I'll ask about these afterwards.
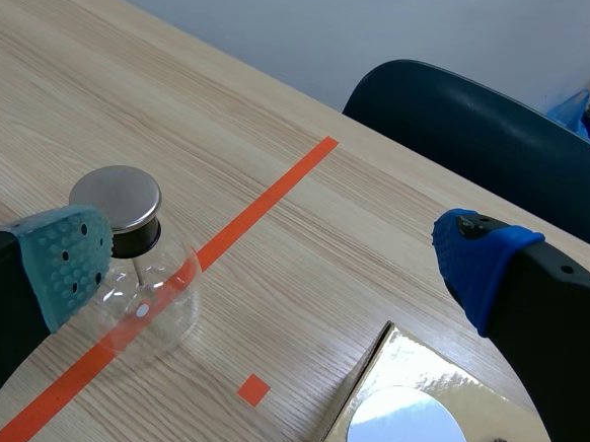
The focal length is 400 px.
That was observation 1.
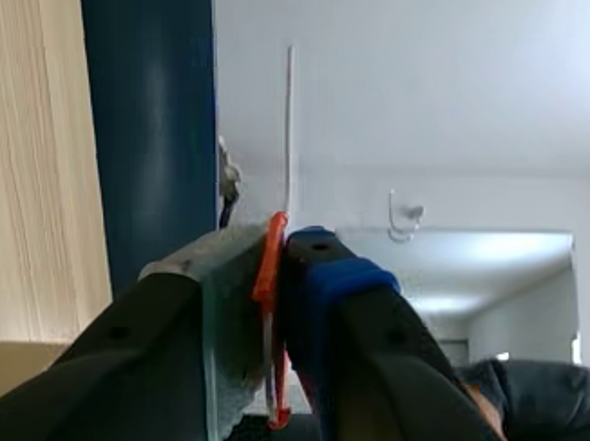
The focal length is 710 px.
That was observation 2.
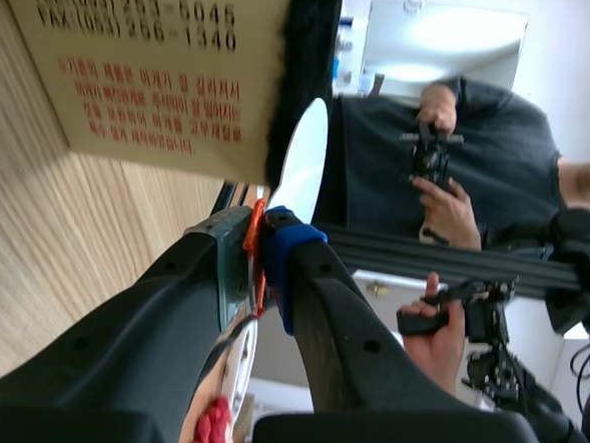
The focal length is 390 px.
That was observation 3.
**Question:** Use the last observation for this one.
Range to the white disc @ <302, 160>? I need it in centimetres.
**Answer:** About 15.3 centimetres.

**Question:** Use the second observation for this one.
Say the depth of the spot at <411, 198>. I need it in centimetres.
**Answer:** Close to 268.7 centimetres.

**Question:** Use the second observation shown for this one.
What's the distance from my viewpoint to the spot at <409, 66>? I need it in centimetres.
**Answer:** 189.3 centimetres, roughly.

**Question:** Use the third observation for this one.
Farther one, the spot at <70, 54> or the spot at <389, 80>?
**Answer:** Probably the spot at <389, 80>.

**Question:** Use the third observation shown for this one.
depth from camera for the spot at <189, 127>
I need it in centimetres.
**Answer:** 15.6 centimetres, roughly.

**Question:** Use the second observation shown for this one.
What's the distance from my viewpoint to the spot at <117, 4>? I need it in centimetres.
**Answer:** About 54.5 centimetres from the camera.

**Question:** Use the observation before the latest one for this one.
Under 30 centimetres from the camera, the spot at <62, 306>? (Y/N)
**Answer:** N

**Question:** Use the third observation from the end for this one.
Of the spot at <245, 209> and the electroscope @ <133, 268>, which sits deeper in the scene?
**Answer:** The farther one is the spot at <245, 209>.

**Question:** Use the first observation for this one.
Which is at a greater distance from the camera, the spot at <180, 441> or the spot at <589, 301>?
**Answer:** I think the spot at <180, 441>.

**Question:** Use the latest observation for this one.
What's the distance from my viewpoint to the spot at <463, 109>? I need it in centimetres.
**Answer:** 104.6 centimetres or so.

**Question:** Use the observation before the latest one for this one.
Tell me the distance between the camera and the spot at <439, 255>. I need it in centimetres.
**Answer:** Somewhere near 277.7 centimetres.

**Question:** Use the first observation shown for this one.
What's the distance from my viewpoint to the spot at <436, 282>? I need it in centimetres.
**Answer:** Close to 41.6 centimetres.

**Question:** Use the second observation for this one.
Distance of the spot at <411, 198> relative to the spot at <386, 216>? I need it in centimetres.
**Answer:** I'd say 11.9 centimetres.

